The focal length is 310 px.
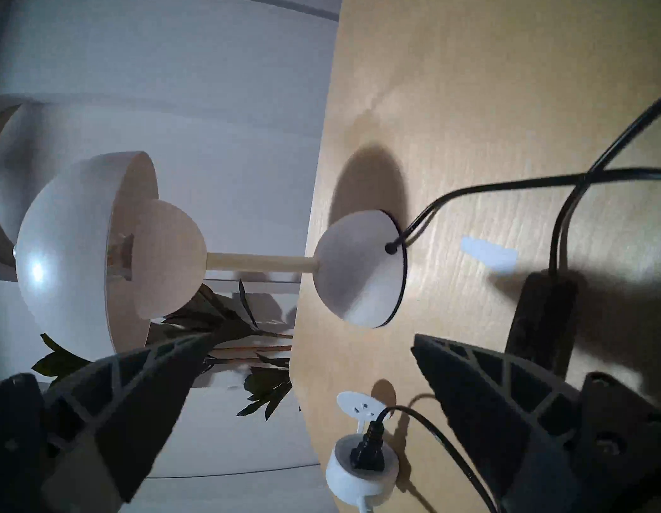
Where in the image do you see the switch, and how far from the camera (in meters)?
(542,318), 0.128 meters

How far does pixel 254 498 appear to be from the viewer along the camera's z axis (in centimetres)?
189.2

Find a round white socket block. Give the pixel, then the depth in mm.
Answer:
[360, 474], 226 mm

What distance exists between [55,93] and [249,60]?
34.10 inches

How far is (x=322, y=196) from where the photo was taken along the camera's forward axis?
1.535 ft

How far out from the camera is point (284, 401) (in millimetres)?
1930

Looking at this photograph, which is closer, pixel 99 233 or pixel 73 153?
pixel 99 233

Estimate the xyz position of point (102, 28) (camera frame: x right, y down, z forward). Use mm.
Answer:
(-968, -972, 1037)

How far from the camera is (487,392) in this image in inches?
2.84

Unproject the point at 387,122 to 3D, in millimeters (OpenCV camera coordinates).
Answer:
(58, -135, 304)

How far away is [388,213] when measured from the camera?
29.6 cm

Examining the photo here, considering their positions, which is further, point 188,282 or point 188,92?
point 188,92

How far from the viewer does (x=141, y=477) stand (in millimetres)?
66

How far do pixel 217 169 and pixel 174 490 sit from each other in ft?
6.645

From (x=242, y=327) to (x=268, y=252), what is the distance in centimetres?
48.4

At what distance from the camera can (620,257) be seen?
0.115 meters

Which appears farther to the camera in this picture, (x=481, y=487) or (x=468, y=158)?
(x=468, y=158)

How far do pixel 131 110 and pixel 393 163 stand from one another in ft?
5.078

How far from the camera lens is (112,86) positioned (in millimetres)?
1120
